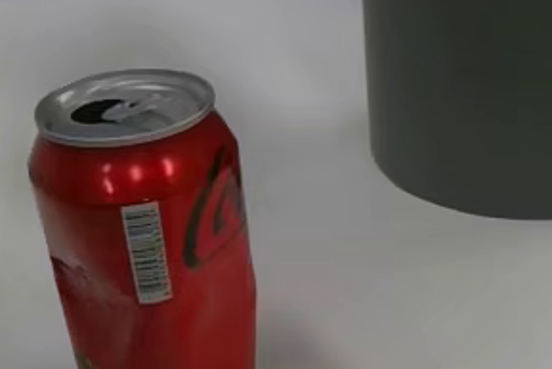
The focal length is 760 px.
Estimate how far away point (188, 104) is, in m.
0.233
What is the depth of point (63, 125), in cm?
22.8
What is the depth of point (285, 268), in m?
0.383
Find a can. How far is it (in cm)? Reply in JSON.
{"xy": [142, 209], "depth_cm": 22.2}
